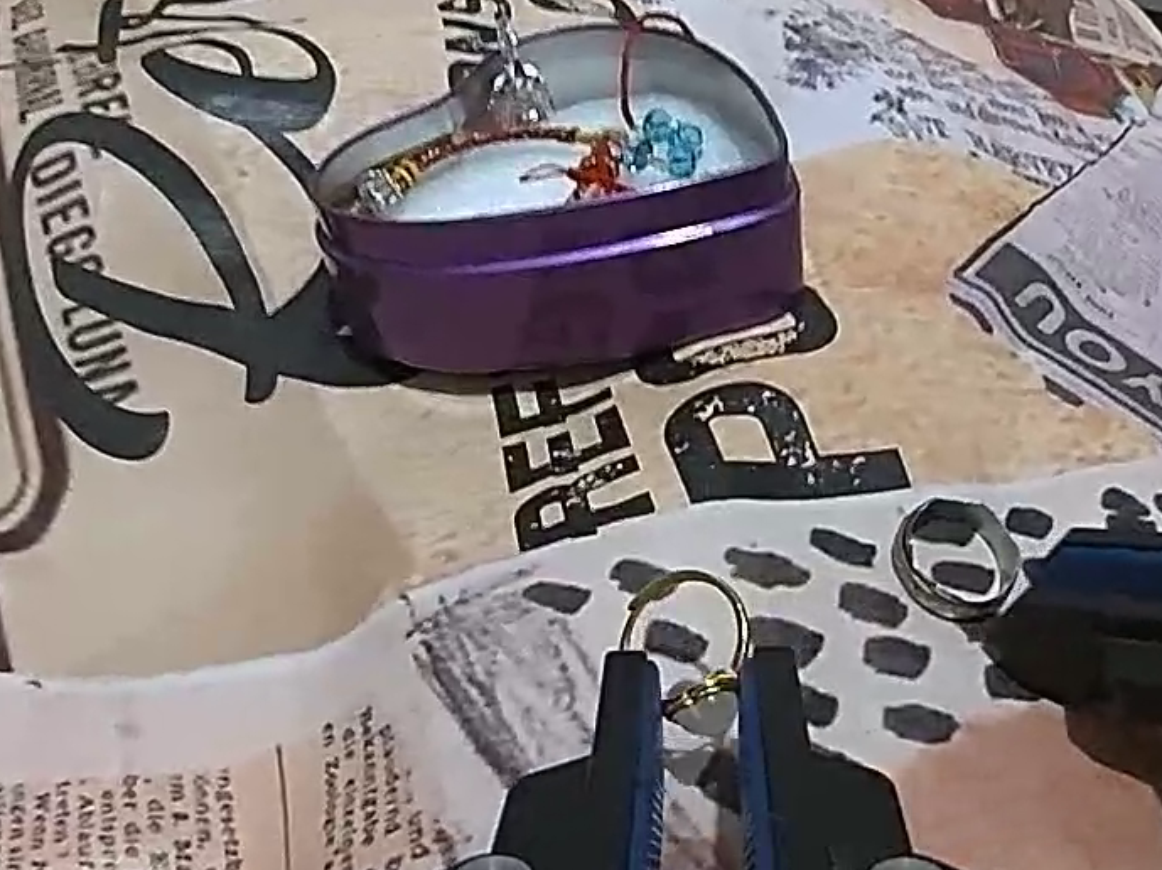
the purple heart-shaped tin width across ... 9.5 cm
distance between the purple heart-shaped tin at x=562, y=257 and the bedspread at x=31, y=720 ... 12.6 cm
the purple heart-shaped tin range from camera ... 18.7 cm
